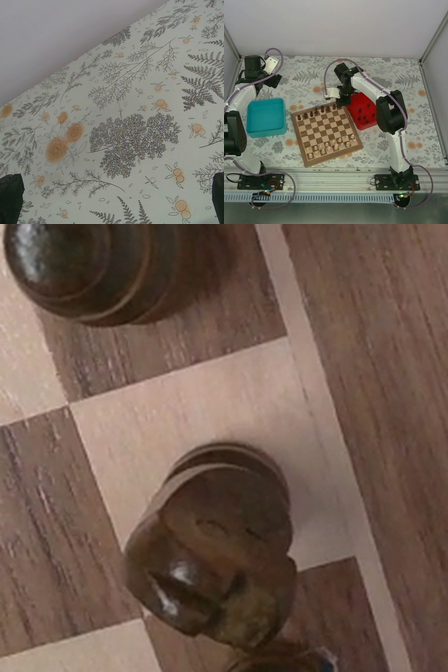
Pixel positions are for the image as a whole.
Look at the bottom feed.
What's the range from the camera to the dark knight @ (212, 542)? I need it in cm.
7.9 cm
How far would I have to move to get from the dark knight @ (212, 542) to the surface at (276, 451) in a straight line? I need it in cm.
3.3 cm
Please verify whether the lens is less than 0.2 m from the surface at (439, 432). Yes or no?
yes
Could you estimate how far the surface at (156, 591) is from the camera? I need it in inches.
3.0 in
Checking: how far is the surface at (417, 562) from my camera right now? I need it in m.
0.111 m
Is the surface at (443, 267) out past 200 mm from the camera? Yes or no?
no
